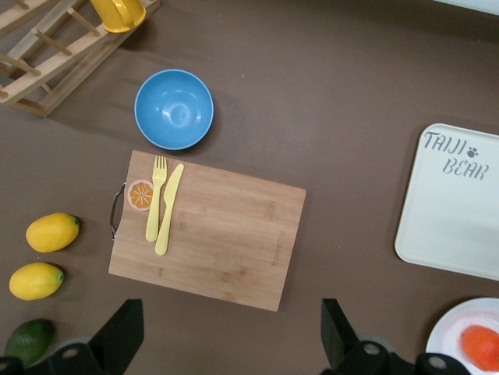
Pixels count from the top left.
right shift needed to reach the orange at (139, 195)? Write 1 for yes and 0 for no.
0
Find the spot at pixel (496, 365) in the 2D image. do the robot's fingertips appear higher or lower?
The robot's fingertips are higher in the 2D image.
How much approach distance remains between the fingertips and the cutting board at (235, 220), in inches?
Estimated 15.5 inches.
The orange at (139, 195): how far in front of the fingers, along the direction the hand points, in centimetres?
I'd say 39.2 centimetres.
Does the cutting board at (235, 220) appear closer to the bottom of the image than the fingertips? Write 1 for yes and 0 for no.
0.
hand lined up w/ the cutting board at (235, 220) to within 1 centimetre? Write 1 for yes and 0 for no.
0
